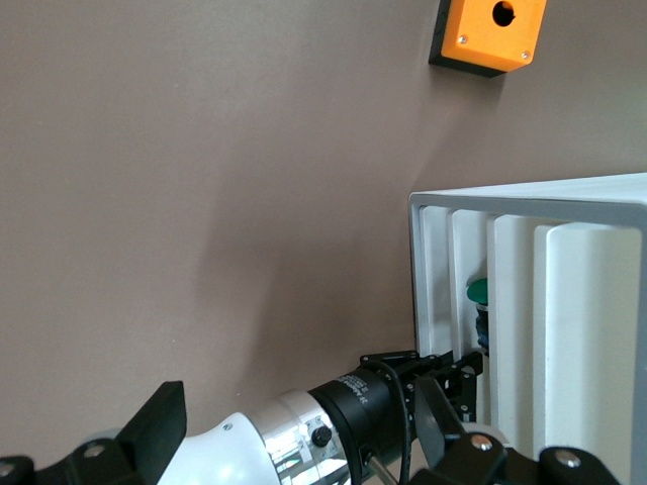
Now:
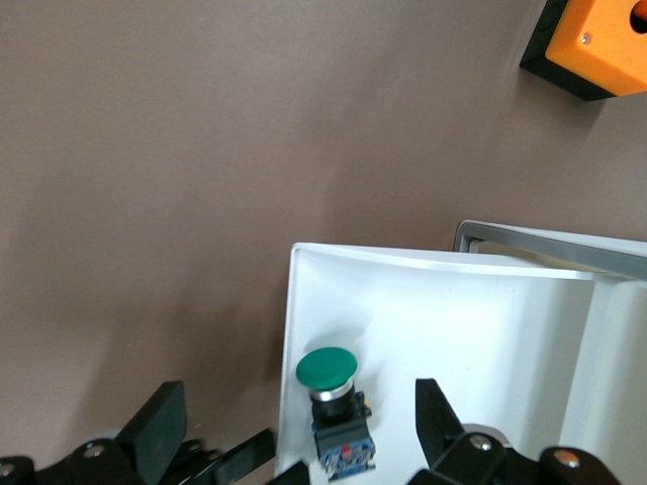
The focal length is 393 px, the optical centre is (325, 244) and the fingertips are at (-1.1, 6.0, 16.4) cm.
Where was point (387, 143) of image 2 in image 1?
[339, 146]
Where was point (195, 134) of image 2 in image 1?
[189, 171]
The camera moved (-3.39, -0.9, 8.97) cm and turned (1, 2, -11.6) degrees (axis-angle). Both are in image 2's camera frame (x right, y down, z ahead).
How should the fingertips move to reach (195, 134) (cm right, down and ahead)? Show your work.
Match in image 1: (189, 171)
Lens distortion: small
With the camera's turn undone = (189, 171) rotated by (-1, -2, 11.6) degrees = (191, 150)
Disparity in y = 150 - 134 = 16 px
Pixels from centre = 150 - 244 = -94 px
Depth = (focal length · move down - pixels from centre · move ahead) / disparity = (393 · (-0.9) - (-94) · 8.97) / 16 = (-353.7 - (-843.18)) / 16 = 489.48 / 16 = 30.6 cm
Right of the camera = (x - centre x) · depth / focal length = (195 - 325) · 30.6 / 393 = -10.1 cm
Down from the camera = (y - centre y) · depth / focal length = (134 - 244) · 30.6 / 393 = -8.6 cm
From the fingertips = (right, down, depth) - fingertips = (-10.1, -8.6, 30.6) - (-1.1, 6.0, 16.4) = (-9.0, -14.6, 14.2) cm
Would closing now pinch that exact spot? no
